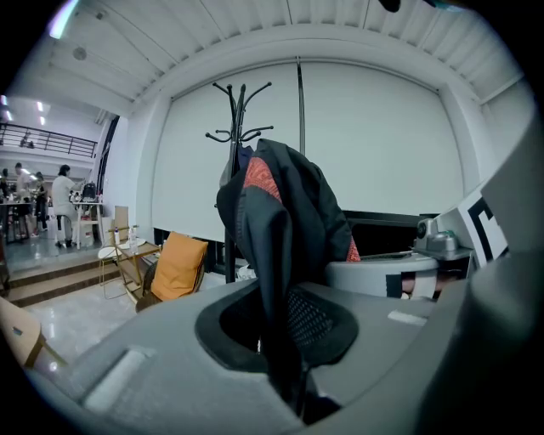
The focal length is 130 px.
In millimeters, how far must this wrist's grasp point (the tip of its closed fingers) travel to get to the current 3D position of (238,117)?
701

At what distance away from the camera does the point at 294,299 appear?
0.246 ft

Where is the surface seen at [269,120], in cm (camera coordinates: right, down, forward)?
(-1.3, -77.5, 89.9)

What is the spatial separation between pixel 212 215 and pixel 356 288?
112.1cm

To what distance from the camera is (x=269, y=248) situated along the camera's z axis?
8.2 cm

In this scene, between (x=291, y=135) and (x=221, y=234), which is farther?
(x=221, y=234)

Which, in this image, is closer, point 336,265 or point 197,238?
point 336,265

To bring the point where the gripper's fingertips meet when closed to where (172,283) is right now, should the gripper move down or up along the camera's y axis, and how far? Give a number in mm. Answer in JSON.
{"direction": "down", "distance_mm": 415}

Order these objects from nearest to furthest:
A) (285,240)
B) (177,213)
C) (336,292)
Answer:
(336,292) < (285,240) < (177,213)

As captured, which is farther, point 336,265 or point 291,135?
point 291,135

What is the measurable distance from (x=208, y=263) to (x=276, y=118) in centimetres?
146.4

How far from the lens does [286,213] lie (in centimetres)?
8.7

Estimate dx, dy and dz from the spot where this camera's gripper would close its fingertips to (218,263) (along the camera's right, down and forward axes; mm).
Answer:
(-574, 467, 1171)

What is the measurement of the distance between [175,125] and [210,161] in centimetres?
90.4

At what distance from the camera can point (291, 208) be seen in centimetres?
9.8

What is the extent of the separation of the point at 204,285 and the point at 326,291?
1215 mm

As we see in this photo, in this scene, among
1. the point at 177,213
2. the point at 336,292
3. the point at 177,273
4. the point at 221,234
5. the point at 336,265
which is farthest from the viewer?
the point at 177,213

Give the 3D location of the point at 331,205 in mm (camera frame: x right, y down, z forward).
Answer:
(62, -11, 125)

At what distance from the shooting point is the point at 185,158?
1124 mm

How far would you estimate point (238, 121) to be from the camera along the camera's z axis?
20.80 inches

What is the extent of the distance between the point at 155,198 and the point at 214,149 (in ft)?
3.287

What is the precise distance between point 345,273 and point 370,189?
3.083 ft

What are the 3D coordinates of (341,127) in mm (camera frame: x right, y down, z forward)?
(527, -665, 787)

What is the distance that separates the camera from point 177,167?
115.5 centimetres

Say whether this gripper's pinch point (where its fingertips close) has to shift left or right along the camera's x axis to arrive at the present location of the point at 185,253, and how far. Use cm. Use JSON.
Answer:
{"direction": "left", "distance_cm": 60.6}

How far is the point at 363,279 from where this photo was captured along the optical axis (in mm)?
82

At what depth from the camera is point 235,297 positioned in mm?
62
